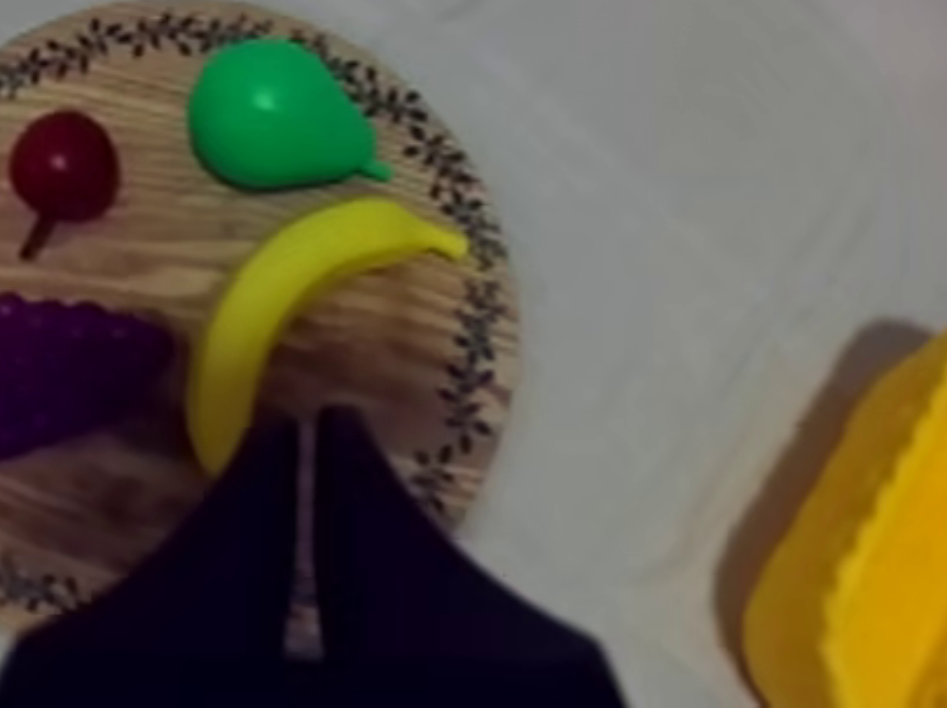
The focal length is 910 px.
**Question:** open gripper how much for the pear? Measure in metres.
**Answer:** 0.072 m

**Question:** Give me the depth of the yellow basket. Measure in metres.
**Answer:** 0.401 m

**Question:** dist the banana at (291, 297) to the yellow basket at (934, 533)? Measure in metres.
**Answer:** 0.367 m

